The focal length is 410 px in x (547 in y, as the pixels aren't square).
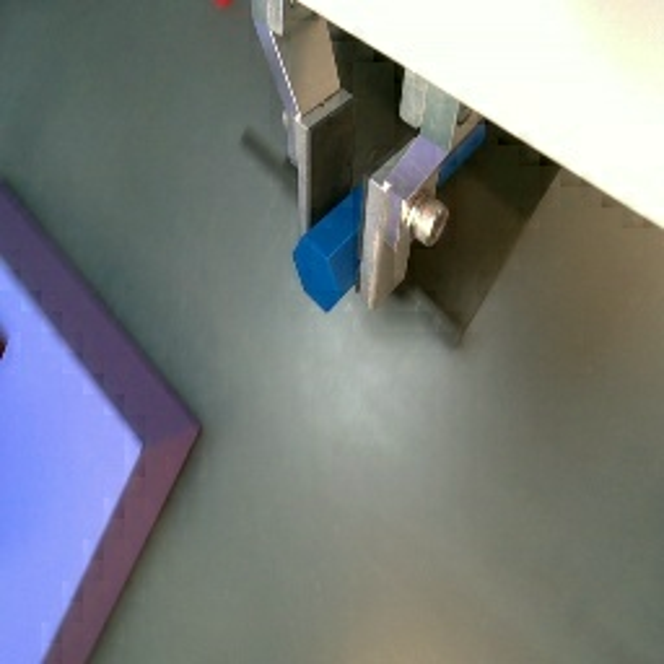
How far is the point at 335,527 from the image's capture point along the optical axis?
22.4cm

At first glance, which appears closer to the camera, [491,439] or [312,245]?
[312,245]

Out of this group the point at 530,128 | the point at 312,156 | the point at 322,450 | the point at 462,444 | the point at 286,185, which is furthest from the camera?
the point at 322,450

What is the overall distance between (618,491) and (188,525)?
0.23 meters

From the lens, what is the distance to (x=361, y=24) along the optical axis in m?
0.08

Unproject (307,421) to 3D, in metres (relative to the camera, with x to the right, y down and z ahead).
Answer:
(-0.009, 0.037, 0.230)

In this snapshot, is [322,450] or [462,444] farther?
[322,450]

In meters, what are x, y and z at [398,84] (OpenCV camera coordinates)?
(0.037, -0.095, 0.204)

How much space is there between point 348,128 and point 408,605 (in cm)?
17.9

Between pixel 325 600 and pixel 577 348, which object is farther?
pixel 325 600

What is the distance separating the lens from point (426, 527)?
210 mm

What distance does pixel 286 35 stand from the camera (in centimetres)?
12.0

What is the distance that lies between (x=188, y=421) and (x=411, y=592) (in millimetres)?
144

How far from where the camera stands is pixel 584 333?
190 millimetres

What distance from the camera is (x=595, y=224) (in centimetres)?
18.9

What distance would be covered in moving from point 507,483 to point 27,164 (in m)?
0.36

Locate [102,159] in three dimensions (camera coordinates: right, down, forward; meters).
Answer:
(-0.152, -0.091, 0.277)

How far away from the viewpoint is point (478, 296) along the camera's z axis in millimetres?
198

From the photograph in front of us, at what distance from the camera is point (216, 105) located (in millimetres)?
251

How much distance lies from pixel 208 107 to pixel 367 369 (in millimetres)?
157

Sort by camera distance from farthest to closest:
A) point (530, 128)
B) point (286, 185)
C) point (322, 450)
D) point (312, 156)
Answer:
1. point (322, 450)
2. point (286, 185)
3. point (312, 156)
4. point (530, 128)

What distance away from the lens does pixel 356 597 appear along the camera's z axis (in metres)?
0.22

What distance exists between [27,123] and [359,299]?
0.27 m
